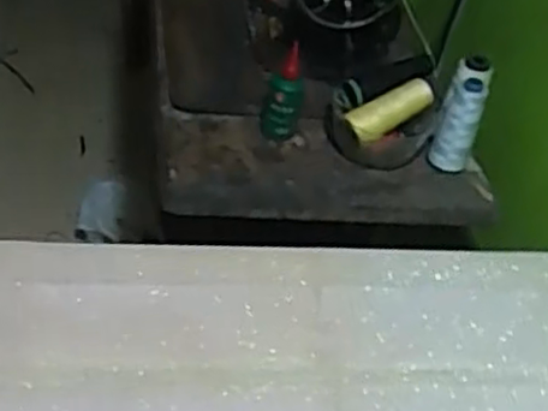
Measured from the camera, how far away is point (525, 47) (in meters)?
1.016

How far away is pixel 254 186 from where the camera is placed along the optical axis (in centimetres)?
93.3

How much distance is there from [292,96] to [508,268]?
1.001ft

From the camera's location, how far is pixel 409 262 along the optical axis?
0.851 metres

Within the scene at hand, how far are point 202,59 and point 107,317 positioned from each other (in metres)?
0.570

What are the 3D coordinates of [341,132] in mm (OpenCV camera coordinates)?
(78, -85, 983)

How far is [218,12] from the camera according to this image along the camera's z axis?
1187 mm

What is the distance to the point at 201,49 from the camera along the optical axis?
3.974 feet

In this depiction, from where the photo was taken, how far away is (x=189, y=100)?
104.2 centimetres

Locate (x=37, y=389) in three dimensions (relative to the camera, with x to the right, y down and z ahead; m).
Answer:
(-0.193, 0.151, 0.672)

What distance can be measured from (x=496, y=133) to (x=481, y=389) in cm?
41.3

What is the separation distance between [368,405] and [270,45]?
1.849 feet

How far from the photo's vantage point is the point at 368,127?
966 millimetres

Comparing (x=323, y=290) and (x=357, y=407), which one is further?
(x=323, y=290)

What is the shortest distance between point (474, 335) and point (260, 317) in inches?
7.70

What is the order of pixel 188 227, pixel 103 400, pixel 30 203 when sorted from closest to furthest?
pixel 103 400 < pixel 188 227 < pixel 30 203

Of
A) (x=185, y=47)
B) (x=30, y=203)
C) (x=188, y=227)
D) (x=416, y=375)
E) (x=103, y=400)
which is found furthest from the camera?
(x=30, y=203)

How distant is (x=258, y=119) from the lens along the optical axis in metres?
1.007

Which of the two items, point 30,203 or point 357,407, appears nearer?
point 357,407

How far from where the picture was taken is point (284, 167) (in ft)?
3.166

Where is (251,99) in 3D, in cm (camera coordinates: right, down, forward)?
(-2.8, -13.1, 103.1)

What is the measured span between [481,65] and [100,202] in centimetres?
107.1

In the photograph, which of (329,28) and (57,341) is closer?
(57,341)
